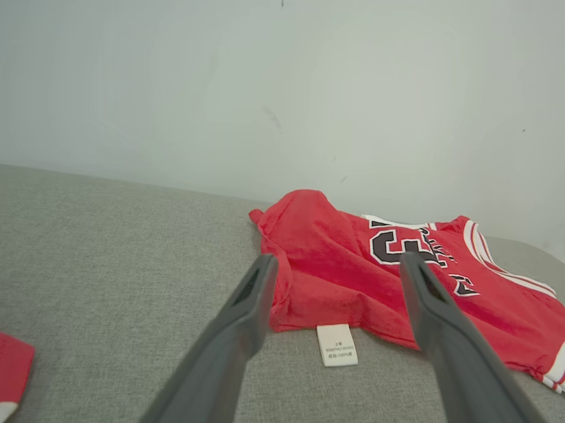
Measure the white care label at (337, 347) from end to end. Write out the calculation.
True size ≈ 2.8 cm
Edge pixels: (333, 324), (341, 366)
Apparent size = √((341 − 333)² + (366 − 324)²) = 43 px
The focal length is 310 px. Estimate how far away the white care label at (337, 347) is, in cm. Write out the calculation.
Distance = focal length × true size / apparent size = 310 × 2.8 / 43 = 20.2 cm
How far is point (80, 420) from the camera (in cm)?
13.8
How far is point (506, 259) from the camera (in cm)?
48.2
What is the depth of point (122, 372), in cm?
16.0
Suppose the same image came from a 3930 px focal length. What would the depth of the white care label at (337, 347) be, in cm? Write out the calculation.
Distance = focal length × true size / apparent size = 3930 × 2.8 / 43 = 255.9 cm
